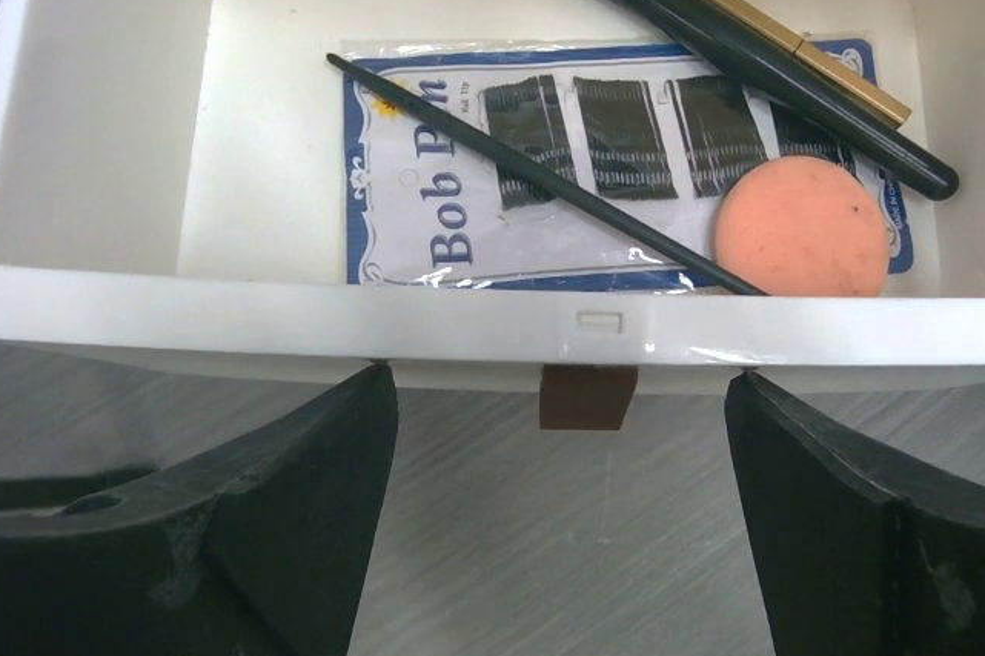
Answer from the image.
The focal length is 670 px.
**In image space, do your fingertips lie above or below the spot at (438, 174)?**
In the picture, the fingertips are below the spot at (438, 174).

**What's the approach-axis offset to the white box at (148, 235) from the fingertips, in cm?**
Estimated 5.0 centimeters.

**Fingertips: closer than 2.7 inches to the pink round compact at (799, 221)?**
no

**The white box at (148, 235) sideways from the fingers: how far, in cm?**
Estimate: 11.4 centimeters left.

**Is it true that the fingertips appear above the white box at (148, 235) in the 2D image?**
No.

